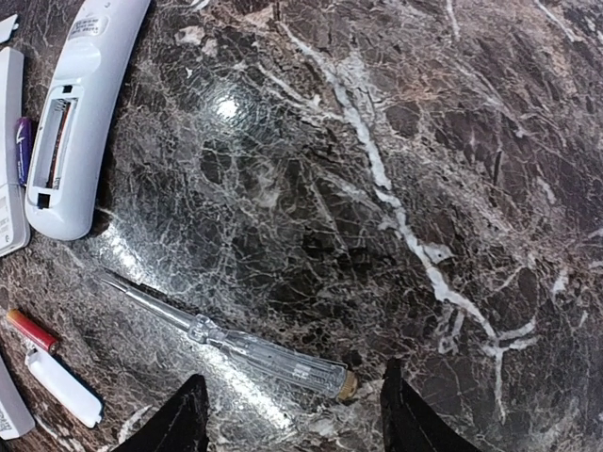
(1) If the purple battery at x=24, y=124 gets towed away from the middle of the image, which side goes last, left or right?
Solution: Right
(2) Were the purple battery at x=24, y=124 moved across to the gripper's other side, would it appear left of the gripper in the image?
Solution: No
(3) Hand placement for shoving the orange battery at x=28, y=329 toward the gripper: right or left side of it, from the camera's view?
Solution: Left
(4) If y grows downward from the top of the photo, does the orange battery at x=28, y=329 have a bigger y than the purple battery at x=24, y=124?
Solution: Yes
